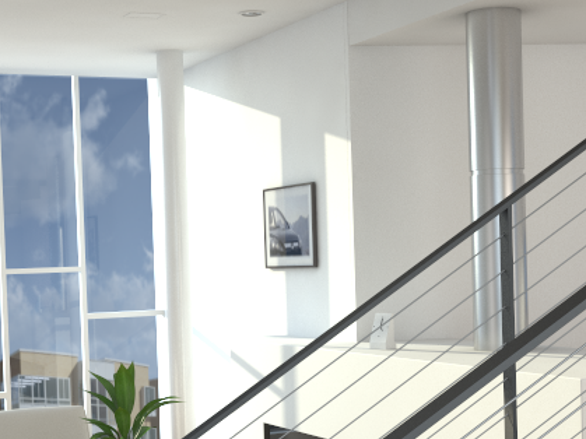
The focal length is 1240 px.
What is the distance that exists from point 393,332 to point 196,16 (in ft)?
6.07

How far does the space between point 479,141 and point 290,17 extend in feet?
4.91

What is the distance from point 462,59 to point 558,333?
136 centimetres

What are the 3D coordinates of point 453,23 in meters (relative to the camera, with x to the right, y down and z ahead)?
(0.67, -0.82, 5.27)

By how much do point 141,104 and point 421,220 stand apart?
2737mm

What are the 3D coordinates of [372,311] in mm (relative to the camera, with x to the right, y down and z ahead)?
(367, 424, 5719)

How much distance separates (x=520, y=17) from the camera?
5.04 meters

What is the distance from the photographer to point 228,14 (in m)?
5.96

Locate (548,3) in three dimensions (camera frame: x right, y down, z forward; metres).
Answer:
(1.00, -0.84, 4.93)

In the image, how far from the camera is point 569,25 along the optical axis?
5.44 metres

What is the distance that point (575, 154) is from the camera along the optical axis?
2.32m

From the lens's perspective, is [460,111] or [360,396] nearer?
[360,396]

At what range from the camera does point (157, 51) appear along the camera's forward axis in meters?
6.90

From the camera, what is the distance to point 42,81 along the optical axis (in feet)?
25.0

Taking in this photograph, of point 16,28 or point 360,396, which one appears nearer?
point 360,396

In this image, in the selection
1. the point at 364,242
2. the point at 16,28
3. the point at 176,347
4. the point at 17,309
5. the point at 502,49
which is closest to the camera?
the point at 502,49

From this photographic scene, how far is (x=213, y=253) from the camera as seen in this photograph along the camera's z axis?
23.8 ft

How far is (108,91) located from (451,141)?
2788 millimetres

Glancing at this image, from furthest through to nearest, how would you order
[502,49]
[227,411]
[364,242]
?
[364,242] > [502,49] > [227,411]

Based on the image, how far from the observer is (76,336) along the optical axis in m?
7.65

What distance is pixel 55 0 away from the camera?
18.0 ft

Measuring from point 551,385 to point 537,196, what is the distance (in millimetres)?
2077
